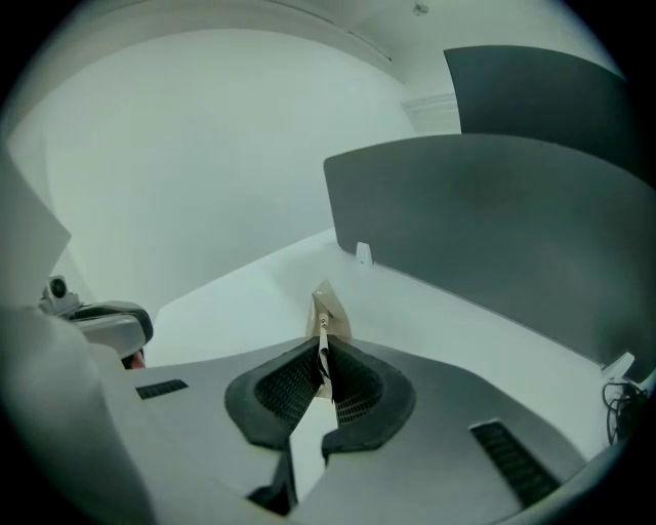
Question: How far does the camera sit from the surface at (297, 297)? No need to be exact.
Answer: 0.32 meters

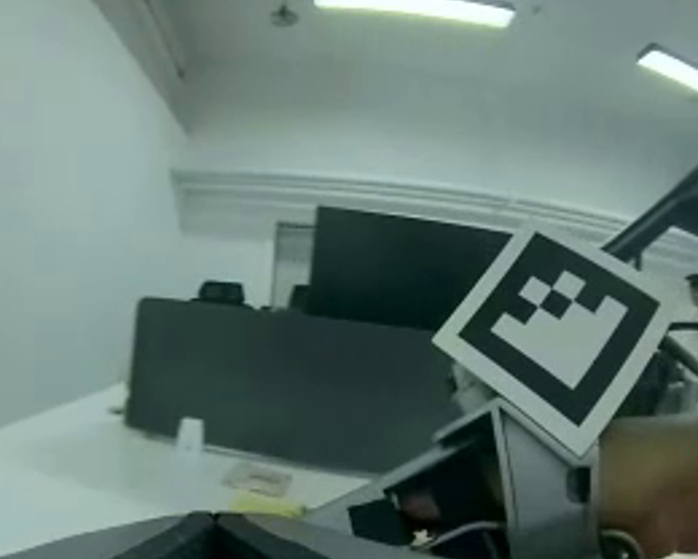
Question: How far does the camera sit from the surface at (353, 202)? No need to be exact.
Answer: 3.51 meters

